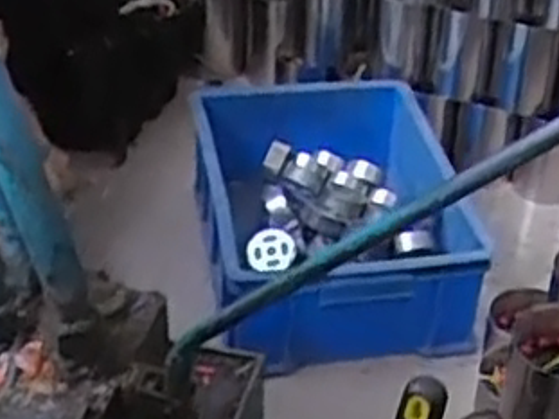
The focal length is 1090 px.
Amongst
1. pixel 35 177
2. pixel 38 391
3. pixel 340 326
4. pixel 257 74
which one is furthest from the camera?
pixel 257 74

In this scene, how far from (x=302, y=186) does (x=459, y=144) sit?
34.6 centimetres

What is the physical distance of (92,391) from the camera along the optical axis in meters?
0.69

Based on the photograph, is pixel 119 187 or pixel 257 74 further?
pixel 257 74

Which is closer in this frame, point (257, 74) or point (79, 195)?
point (79, 195)

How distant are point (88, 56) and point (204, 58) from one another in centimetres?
25.7

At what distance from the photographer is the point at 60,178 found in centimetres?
150.7

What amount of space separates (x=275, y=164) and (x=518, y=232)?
1.201ft

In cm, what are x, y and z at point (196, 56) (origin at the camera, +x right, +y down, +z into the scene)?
(-13.3, -24.6, 176.4)

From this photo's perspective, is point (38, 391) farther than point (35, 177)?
Yes

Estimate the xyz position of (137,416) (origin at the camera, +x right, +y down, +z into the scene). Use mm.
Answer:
(-89, 130, 698)

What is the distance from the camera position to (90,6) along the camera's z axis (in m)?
1.57

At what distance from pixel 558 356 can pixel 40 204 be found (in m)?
0.49

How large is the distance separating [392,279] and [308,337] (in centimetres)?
11.6

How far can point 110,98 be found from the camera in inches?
63.70

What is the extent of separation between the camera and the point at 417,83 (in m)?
1.53

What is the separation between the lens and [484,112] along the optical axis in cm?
149.4

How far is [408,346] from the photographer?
1231mm

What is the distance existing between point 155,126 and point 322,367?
25.01 inches

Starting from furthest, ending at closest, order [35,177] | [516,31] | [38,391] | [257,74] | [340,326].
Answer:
[257,74], [516,31], [340,326], [38,391], [35,177]

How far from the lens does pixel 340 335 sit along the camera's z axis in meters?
1.20

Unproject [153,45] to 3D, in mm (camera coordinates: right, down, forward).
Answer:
(-194, -253, 1694)

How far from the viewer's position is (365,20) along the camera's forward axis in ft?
5.06
